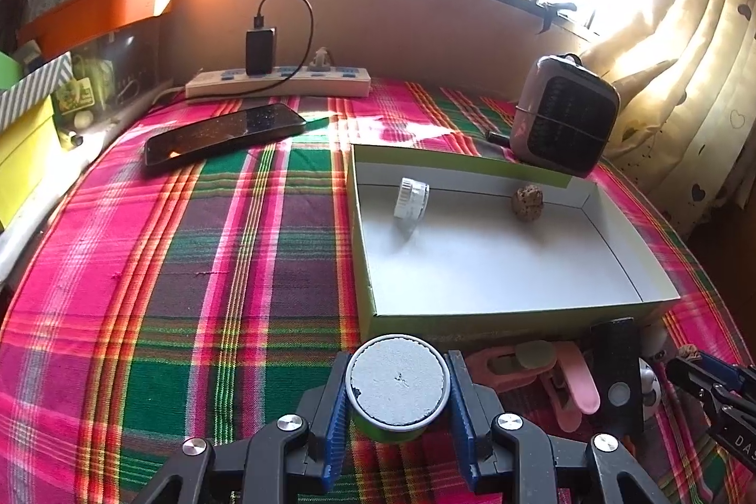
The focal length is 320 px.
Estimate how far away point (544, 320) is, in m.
0.147
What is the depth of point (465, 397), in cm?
8.9
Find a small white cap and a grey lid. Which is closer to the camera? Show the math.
Small white cap: pixel (411, 197), depth ≈ 20.2 cm
Grey lid: pixel (396, 389), depth ≈ 9.6 cm
Comparison: 9.6 < 20.2
Closer to the camera: grey lid
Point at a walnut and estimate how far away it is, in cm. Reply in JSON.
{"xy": [527, 202], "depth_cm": 23.4}
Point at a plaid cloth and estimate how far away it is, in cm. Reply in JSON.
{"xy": [187, 289], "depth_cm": 15.4}
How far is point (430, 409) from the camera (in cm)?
9.2
